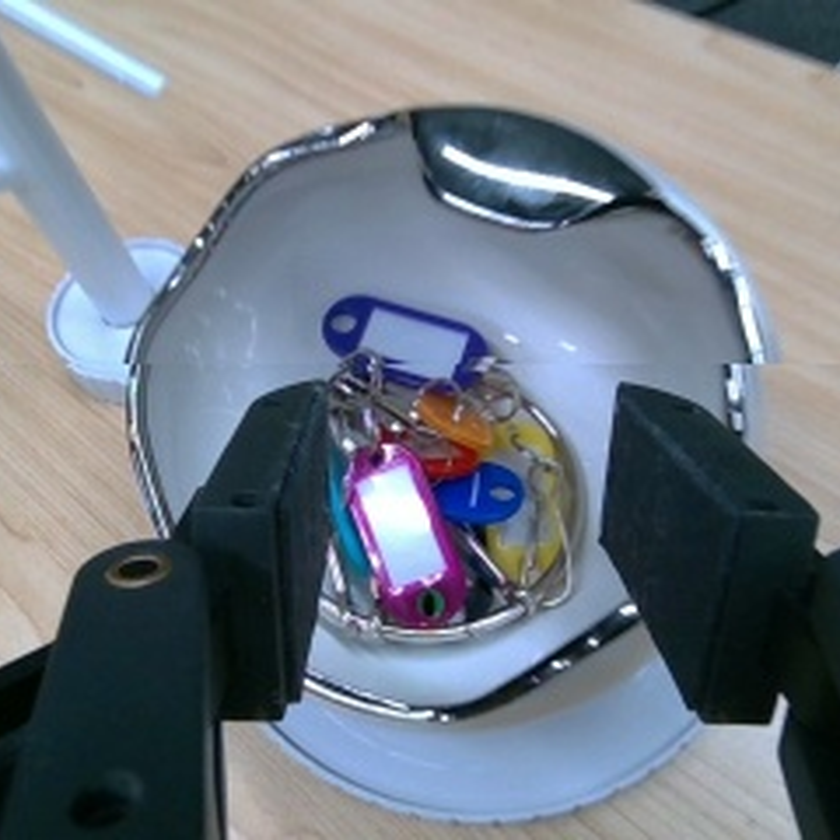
Is a finger opening of 3 cm wide enough for the pink plastic key tag near (x=390, y=502)? Yes or no?
yes
Regarding the picture, is the bowl near (x=467, y=211) down or up from the pink plastic key tag near (x=390, y=502)?
up
Relative to the bowl near (x=467, y=211), where is the blue key tag near (x=477, y=498) along the camera's left/right, up/down and forward/back axes? I need it in centimeters.
right: 1 cm, then down: 6 cm, then forward: 5 cm
